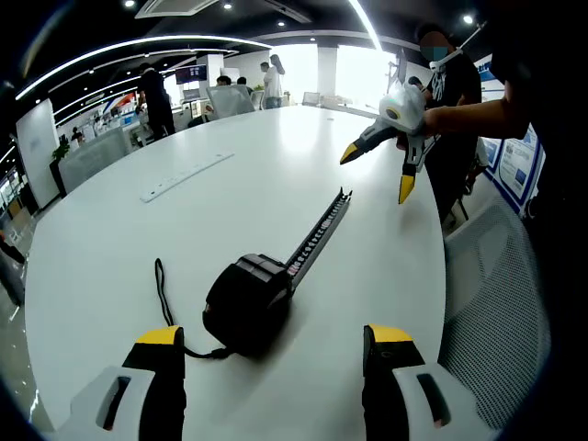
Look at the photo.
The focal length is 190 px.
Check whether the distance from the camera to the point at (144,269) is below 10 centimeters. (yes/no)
No.
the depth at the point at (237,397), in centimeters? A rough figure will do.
13 centimeters.
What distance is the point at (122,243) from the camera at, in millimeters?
252 millimeters.
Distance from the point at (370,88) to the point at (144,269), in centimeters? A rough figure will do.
494 centimeters.
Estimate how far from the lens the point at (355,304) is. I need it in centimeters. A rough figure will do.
20 centimeters.
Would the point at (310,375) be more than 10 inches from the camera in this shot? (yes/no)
No.
